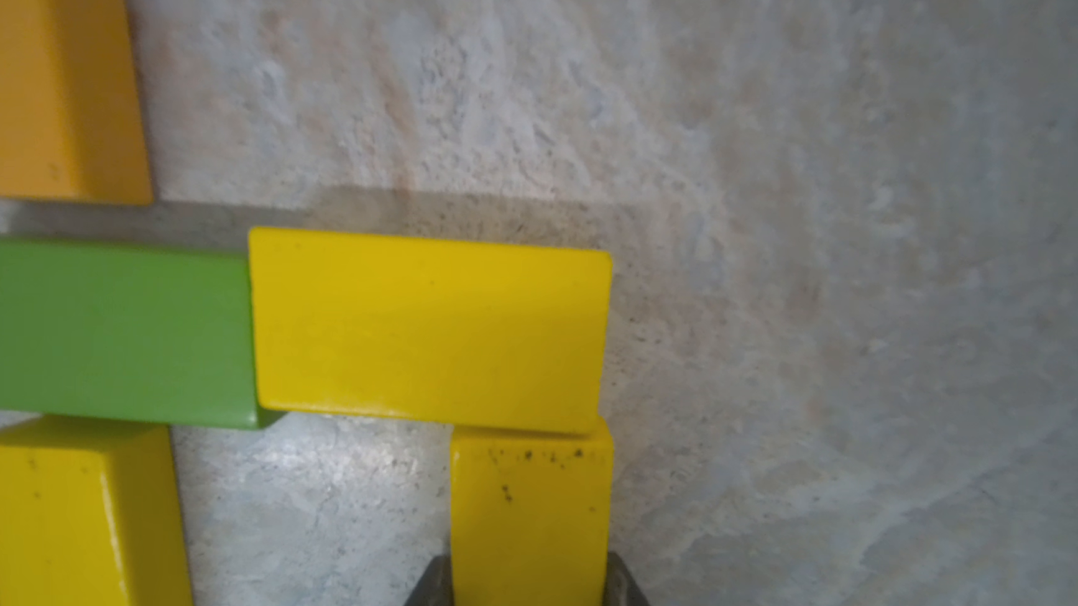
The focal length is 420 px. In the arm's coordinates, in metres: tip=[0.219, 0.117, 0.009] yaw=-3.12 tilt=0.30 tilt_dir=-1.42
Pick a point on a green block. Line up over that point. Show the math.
Green block: pixel (95, 332)
Where the gripper would land: (525, 571)
Error right in the picture ~ -0.076 m
Error up in the picture ~ 0.054 m
Picture right, in the arm's axes = (cos(yaw), sin(yaw)) = (cos(-3.12), sin(-3.12)) = (-1.000, -0.022)
Picture up, in the arm's axes = (-sin(yaw), cos(yaw)) = (0.022, -1.000)
Move = error right * picture right + error up * picture up = -0.076 * (-1.000, -0.022) + 0.054 * (0.022, -1.000) = (0.077, -0.052) m
New position = tip + move = (0.219, 0.117) + (0.077, -0.052) = (0.296, 0.065) m
Distance to move = sqrt(0.077**2 + (-0.052)**2) = 0.093 m
Already lined up (within 0.02 m)? 0.093 >= 0.02, so no
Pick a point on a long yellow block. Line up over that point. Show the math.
Long yellow block: pixel (533, 506)
Where the gripper would land: (525, 571)
Error right in the picture ~ 0.001 m
Error up in the picture ~ 0.023 m
Picture right, in the arm's axes = (cos(yaw), sin(yaw)) = (cos(-3.12), sin(-3.12)) = (-1.000, -0.022)
Picture up, in the arm's axes = (-sin(yaw), cos(yaw)) = (0.022, -1.000)
Move = error right * picture right + error up * picture up = 0.001 * (-1.000, -0.022) + 0.023 * (0.022, -1.000) = (0.000, -0.023) m
New position = tip + move = (0.219, 0.117) + (0.000, -0.023) = (0.219, 0.094) m
Distance to move = sqrt(0.000**2 + (-0.023)**2) = 0.023 m
Already lined up (within 0.02 m)? 0.023 >= 0.02, so no
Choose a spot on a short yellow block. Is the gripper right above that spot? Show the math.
Short yellow block: pixel (427, 332)
Where the gripper would land: (525, 571)
Error right in the picture ~ -0.017 m
Error up in the picture ~ 0.053 m
Picture right, in the arm's axes = (cos(yaw), sin(yaw)) = (cos(-3.12), sin(-3.12)) = (-1.000, -0.022)
Picture up, in the arm's axes = (-sin(yaw), cos(yaw)) = (0.022, -1.000)
Move = error right * picture right + error up * picture up = -0.017 * (-1.000, -0.022) + 0.053 * (0.022, -1.000) = (0.018, -0.053) m
New position = tip + move = (0.219, 0.117) + (0.018, -0.053) = (0.237, 0.064) m
Distance to move = sqrt(0.018**2 + (-0.053)**2) = 0.056 m
Lined up (within 0.02 m)? 0.056 >= 0.02, so no
